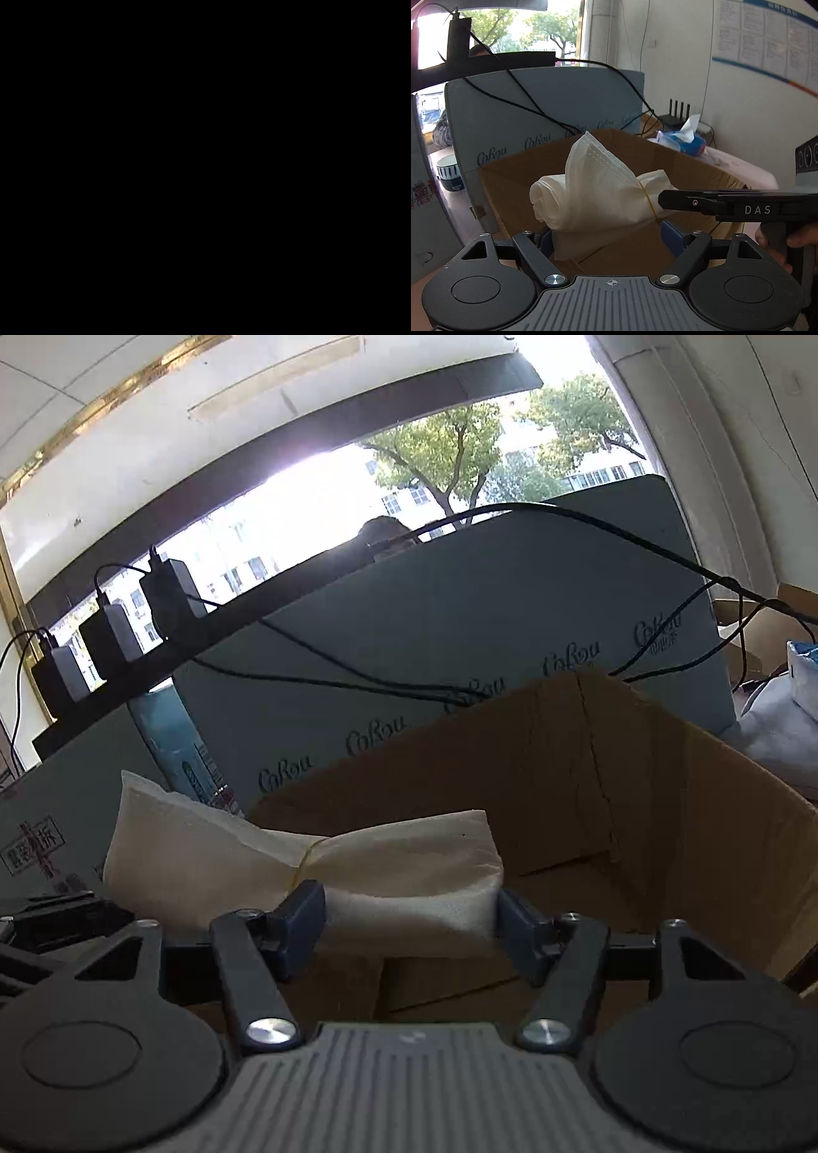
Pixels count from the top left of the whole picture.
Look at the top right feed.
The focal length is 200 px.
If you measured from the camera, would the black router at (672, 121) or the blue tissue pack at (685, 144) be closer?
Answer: blue tissue pack
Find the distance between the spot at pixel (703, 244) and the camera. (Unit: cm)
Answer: 8.5
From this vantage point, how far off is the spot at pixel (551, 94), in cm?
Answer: 33.9
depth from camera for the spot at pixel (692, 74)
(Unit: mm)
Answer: 1659
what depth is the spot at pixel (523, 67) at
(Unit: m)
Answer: 0.279
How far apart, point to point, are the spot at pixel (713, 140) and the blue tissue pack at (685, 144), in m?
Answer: 1.396
